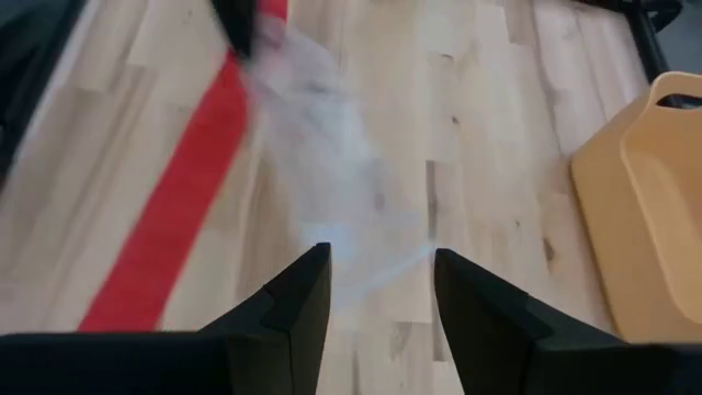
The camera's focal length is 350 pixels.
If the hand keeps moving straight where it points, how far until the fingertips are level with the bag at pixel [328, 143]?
About 260 millimetres
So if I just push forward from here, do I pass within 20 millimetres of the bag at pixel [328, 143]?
No
